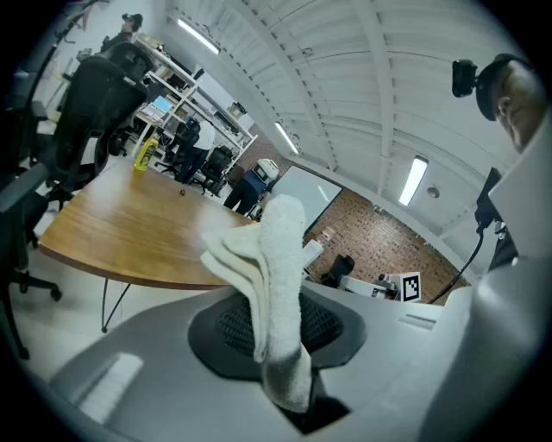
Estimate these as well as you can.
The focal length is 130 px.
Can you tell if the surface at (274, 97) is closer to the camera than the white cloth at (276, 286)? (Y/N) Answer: N.
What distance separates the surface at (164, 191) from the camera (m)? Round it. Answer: That's 0.44 m.
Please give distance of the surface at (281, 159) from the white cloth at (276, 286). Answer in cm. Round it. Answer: Best guess: 547 cm.
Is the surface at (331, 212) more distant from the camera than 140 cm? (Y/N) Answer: Y.
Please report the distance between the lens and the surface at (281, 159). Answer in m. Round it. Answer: About 4.97 m.
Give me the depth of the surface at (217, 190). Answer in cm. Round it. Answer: 326 cm from the camera.
